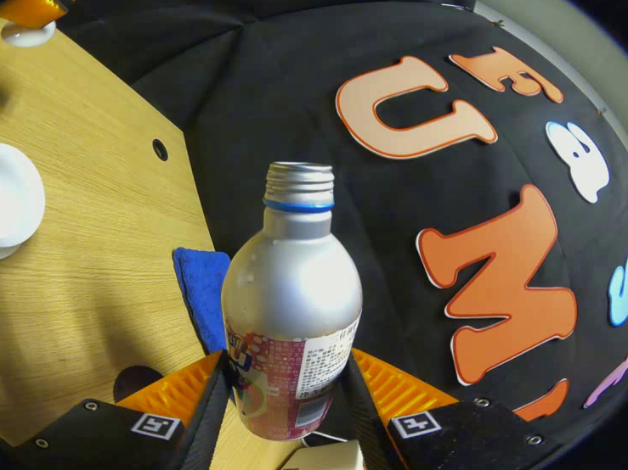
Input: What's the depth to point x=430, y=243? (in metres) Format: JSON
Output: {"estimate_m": 0.462}
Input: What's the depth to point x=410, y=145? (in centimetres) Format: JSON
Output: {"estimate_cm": 50.6}
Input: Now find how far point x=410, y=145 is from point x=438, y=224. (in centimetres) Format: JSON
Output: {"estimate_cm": 19.0}
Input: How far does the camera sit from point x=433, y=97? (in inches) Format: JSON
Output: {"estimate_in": 20.6}
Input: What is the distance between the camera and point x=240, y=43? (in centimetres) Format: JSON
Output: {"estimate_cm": 61.3}
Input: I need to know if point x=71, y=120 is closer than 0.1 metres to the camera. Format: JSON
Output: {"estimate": false}
